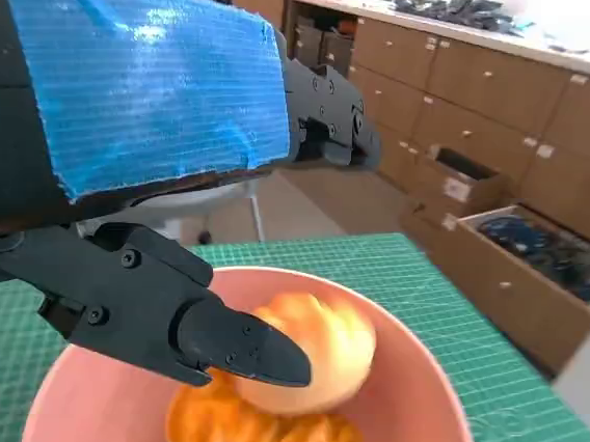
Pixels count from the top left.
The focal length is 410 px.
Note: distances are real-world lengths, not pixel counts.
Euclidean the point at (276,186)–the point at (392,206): 2 feet
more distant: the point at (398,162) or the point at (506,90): the point at (398,162)
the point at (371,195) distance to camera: 7 feet
